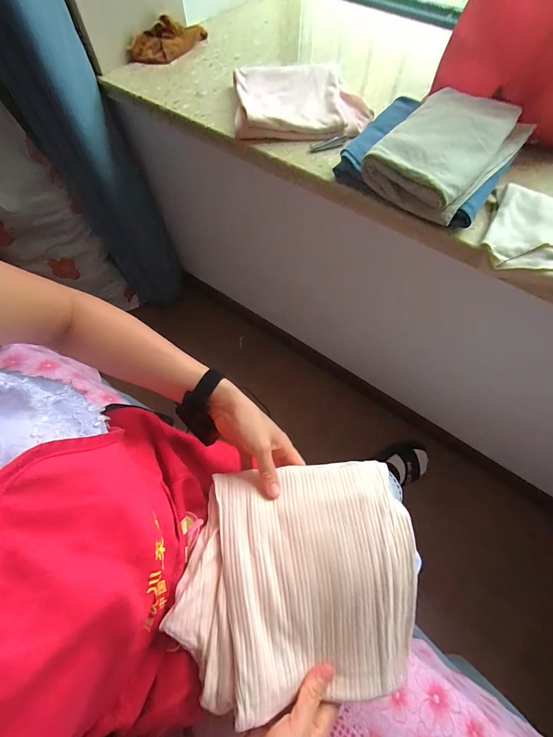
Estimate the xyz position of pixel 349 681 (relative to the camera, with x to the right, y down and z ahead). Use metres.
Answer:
(0.076, 0.324, 0.321)

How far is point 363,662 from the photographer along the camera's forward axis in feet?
1.063

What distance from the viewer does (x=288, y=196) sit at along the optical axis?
0.685 meters

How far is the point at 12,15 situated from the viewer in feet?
1.798

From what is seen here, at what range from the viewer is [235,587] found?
0.328m

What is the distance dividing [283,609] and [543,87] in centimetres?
84.8

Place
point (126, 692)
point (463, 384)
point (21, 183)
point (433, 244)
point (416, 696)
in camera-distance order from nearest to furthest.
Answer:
point (126, 692), point (416, 696), point (433, 244), point (21, 183), point (463, 384)

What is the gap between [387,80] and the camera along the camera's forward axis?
42.50 inches

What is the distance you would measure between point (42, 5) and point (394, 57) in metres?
0.962

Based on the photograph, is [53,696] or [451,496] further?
[451,496]

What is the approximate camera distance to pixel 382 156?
0.456 metres

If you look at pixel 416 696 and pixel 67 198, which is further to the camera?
pixel 67 198

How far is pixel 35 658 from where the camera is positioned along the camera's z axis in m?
0.160

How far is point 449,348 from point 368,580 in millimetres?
795

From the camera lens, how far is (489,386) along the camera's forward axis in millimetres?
951

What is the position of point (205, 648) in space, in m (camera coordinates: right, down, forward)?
(-0.072, 0.285, 0.316)

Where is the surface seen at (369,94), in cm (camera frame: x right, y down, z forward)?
(34.0, -99.9, 113.3)

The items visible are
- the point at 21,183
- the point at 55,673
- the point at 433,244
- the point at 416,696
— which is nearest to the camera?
the point at 55,673

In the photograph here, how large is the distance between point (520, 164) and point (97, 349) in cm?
76.1

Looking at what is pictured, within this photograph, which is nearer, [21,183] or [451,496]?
[21,183]

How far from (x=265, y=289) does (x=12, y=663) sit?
105.1 centimetres

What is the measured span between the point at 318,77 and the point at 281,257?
420 millimetres

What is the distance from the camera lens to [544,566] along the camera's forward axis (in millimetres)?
908
